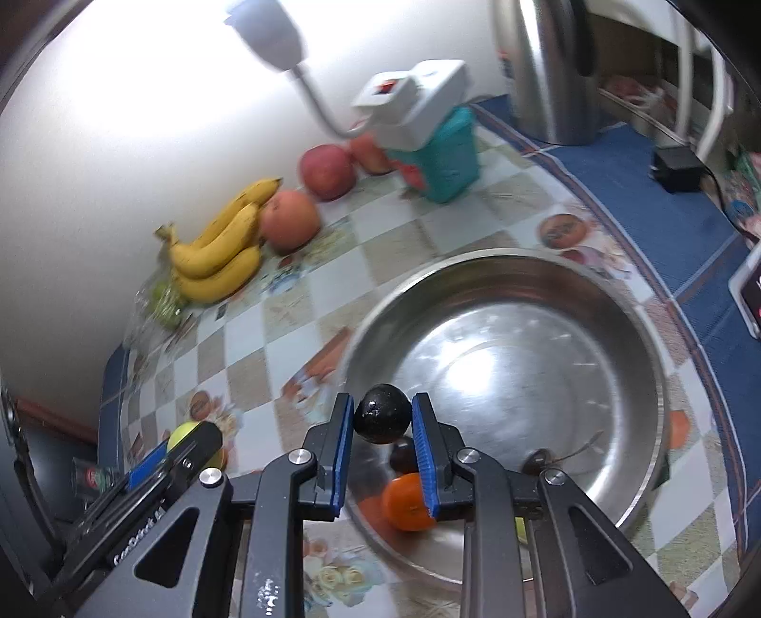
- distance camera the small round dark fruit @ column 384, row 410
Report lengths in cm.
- 11.3 centimetres.
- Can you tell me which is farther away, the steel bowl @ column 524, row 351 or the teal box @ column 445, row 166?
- The teal box.
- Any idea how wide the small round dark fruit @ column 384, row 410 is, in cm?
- 2.2 centimetres.
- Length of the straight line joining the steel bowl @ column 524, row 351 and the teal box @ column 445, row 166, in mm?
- 182 millimetres.
